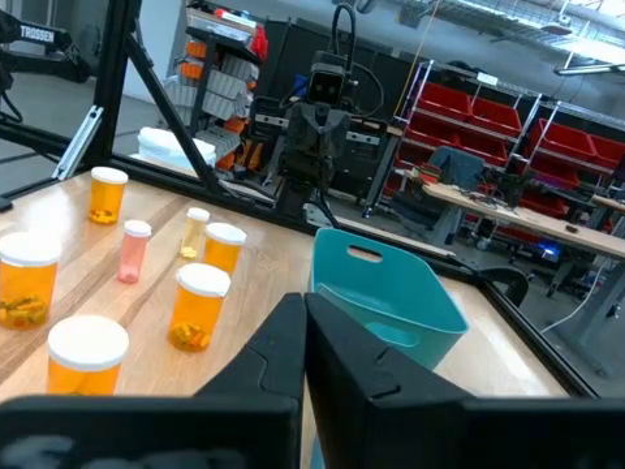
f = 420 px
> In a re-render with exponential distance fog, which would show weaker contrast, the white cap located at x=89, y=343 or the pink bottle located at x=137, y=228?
The pink bottle
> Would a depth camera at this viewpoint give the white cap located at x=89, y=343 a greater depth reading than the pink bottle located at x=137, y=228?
No
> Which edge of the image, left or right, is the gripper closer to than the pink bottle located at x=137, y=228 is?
Right
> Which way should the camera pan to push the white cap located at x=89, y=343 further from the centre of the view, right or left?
Right
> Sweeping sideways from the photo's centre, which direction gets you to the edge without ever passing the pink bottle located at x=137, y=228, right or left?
Right
